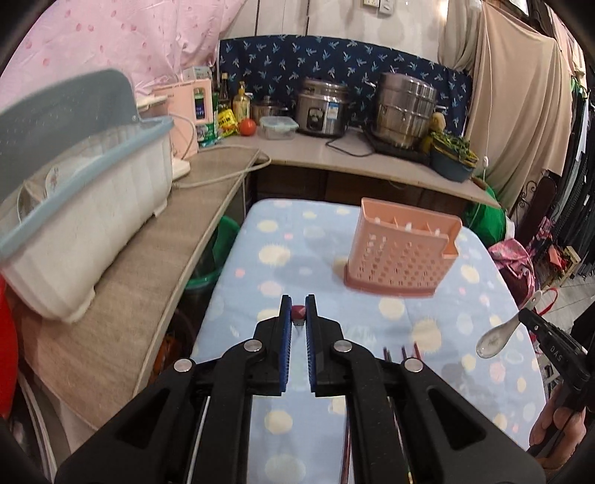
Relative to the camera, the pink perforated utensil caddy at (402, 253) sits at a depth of 12.7 inches.
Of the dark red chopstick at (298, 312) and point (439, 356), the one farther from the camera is point (439, 356).
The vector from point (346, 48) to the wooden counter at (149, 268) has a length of 49.9 inches.
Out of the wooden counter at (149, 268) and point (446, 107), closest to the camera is the wooden counter at (149, 268).
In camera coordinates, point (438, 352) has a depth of 11.5 inches.
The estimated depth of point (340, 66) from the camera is 36.4 inches.
